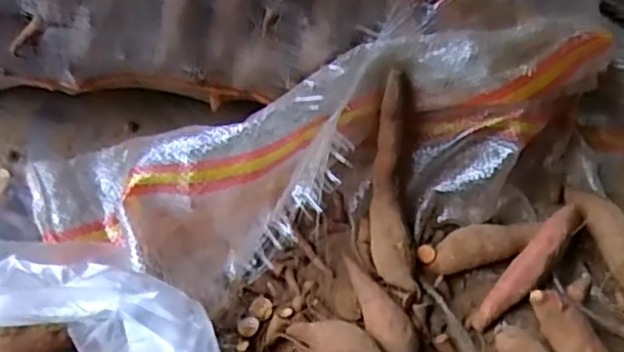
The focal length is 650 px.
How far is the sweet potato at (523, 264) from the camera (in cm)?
49.0
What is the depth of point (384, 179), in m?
0.474
